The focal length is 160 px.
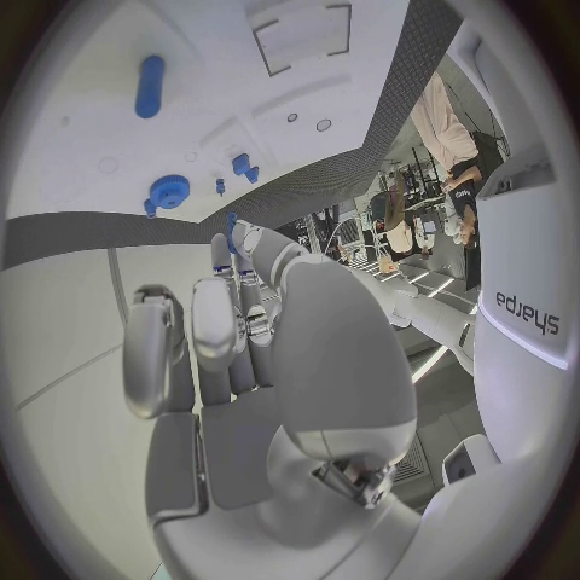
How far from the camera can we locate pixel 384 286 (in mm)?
381

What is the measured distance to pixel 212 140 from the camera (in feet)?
0.47

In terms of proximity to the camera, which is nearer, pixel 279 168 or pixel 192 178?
pixel 192 178

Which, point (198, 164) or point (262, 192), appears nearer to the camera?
point (198, 164)

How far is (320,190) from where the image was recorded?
43.4cm

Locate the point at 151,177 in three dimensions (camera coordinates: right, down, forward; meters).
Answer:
(-0.166, -0.112, 0.143)

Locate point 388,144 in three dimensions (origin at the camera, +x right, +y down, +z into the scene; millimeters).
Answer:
(218, -242, 244)

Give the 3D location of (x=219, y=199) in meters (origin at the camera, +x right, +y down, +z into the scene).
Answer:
(-0.126, -0.139, 0.282)

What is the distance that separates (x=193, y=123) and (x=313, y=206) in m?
0.51

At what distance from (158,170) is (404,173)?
290.5cm

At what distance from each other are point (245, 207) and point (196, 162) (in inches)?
8.74

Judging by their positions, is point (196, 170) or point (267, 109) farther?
point (196, 170)

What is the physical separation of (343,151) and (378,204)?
6.159ft

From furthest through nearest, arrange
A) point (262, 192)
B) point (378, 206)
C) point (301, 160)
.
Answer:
point (378, 206) → point (262, 192) → point (301, 160)

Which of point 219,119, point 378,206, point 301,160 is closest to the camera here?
point 219,119

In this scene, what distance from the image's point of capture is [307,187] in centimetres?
39.5

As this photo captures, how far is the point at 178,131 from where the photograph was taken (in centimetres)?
11.0

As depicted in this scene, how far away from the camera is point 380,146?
251mm

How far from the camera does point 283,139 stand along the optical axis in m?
0.18

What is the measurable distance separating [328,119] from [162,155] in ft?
0.67

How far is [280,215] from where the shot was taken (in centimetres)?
56.1

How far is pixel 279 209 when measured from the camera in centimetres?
49.6

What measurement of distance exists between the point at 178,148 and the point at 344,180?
1.372 ft
